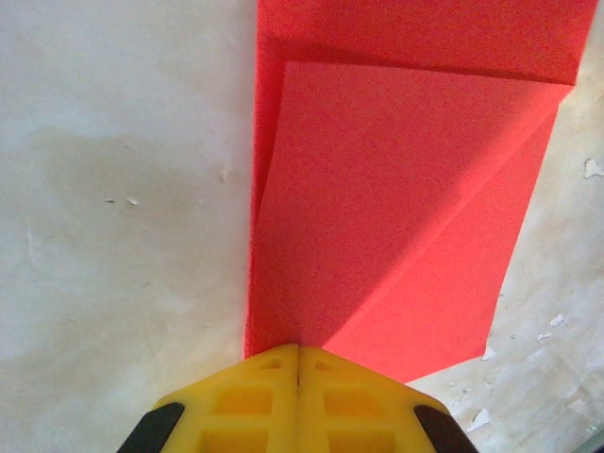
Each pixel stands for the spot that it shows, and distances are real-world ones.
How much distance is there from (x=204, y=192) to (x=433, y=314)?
8.3cm

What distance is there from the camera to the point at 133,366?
7.5 cm

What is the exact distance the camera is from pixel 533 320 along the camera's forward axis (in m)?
0.15

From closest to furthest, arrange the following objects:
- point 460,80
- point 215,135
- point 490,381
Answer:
1. point 215,135
2. point 460,80
3. point 490,381

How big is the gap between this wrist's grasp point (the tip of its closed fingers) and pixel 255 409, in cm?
2.3

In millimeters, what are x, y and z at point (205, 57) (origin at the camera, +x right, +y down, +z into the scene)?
(-15, -28, 60)

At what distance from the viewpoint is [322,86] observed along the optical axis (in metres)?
0.07

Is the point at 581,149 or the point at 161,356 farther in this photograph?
the point at 581,149

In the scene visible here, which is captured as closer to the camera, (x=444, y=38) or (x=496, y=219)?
(x=444, y=38)

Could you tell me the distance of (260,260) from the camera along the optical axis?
0.261ft

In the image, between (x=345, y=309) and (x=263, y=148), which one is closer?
(x=263, y=148)

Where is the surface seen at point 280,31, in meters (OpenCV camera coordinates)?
(-0.003, -0.034, 0.064)

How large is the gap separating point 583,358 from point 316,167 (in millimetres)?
212

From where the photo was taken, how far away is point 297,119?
0.07 metres

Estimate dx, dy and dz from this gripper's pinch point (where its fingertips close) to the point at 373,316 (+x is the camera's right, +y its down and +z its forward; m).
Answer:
(0.021, -0.010, 0.009)

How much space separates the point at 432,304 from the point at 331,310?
0.04 meters

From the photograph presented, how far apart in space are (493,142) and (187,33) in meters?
0.08

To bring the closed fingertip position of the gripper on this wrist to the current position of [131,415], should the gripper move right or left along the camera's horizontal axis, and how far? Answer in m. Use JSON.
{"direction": "left", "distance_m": 0.036}

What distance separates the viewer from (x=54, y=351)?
0.217 feet

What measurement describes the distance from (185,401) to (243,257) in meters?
0.03

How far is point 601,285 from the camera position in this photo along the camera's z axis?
0.17 m

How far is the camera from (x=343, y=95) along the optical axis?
7.4 centimetres

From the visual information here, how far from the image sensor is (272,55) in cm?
6.5

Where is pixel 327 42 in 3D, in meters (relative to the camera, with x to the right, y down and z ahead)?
(0.006, -0.035, 0.068)

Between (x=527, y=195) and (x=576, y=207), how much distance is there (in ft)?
0.12

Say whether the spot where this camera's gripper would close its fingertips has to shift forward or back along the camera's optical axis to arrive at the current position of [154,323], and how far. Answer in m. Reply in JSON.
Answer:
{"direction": "back", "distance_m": 0.020}

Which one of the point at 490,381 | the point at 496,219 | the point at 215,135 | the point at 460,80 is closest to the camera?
the point at 215,135
